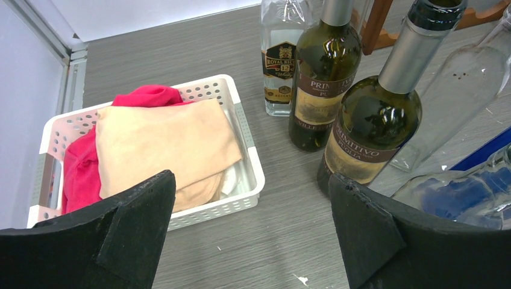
### If someone said the dark bottle at pixel (329,46) is to the right of the dark cap at pixel (435,15) in this photo, would they be right?
no

### Should someone push the dark bottle at pixel (329,46) leftward, as the camera sees it, to bring it within the gripper's reach?
yes

### If the two vertical halves of the frame changed places, would the part of the white tray at pixel (68,126) be found to the left of the centre line?
no

### If a person has spotted the dark cap at pixel (435,15), is looking rightward in the picture the right advice for finding the whisky bottle at pixel (286,14)?
no

### In a depth map coloured red for near and blue for far, would the dark cap at pixel (435,15) be redder than the whisky bottle at pixel (286,14)?
yes

